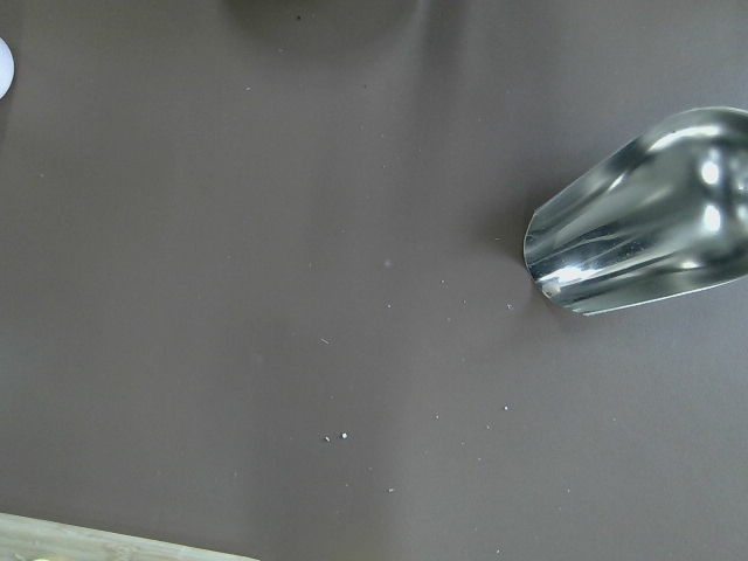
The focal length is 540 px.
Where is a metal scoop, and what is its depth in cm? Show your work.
Location: (644, 216)
Endpoints: (626, 145), (662, 299)
Span in the image = sqrt((662 - 626)^2 + (299 - 145)^2) = 158 px
Real span ≈ 9.3 cm
Distance = focal length * real span / span in the image = 540 * 9.3 / 158 = 31.8 cm
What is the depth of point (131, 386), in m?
0.354
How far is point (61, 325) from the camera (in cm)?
36.0
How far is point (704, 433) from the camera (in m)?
0.325
